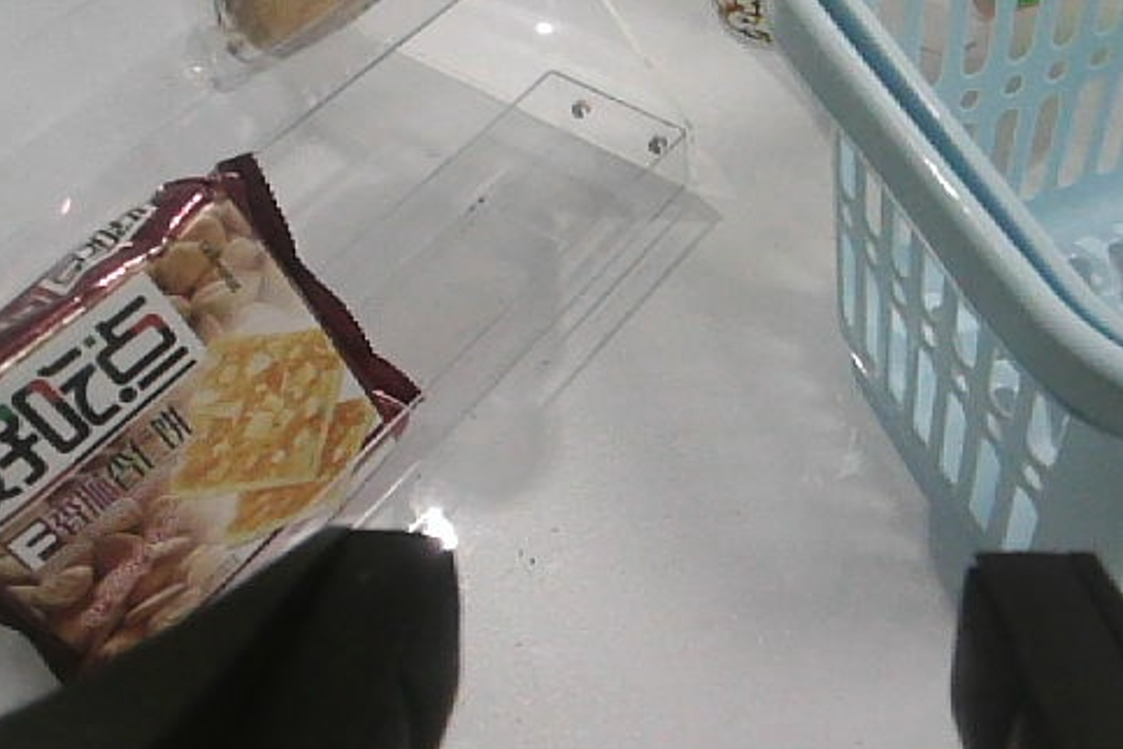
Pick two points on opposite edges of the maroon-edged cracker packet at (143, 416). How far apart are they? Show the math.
Physical size ≈ 11.1 cm
Edge pixels: (36, 281), (252, 555)
Size in pixels = √((252 − 36)² + (555 − 281)²) = 349 px
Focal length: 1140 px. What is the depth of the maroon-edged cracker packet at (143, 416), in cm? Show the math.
Depth = focal length × physical size ÷ size in pixels = 1140 × 11.1 ÷ 349 = 36.3 cm
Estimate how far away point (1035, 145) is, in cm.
46.8
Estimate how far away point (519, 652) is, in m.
0.394
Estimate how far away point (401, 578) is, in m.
0.103
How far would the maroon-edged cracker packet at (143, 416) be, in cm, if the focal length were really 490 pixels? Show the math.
Depth = focal length × physical size ÷ size in pixels = 490 × 11.1 ÷ 349 = 15.6 cm
